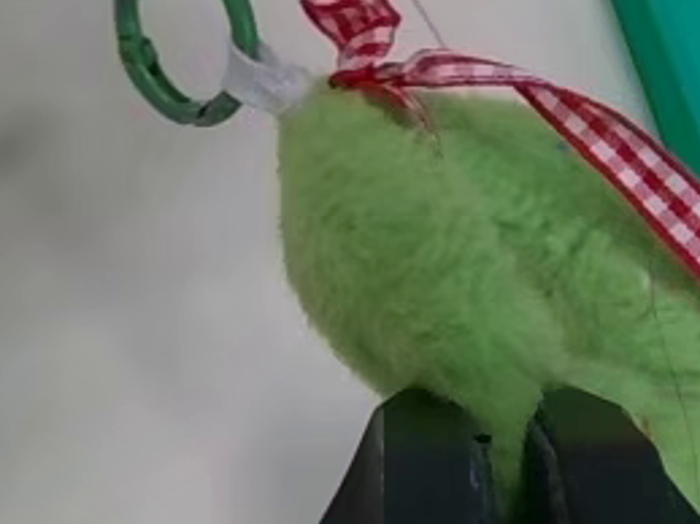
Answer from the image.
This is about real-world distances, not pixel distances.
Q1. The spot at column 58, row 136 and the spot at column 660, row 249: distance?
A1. Estimated: 11.8 centimeters.

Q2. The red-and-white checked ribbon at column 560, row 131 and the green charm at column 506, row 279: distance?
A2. Estimated: 2.7 centimeters.

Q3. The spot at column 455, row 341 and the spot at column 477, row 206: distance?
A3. Estimated: 1.7 centimeters.

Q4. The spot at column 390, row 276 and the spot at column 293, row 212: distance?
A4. Estimated: 1.5 centimeters.

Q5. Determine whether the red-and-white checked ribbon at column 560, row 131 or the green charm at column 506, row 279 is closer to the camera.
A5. It looks like the green charm is nearer.

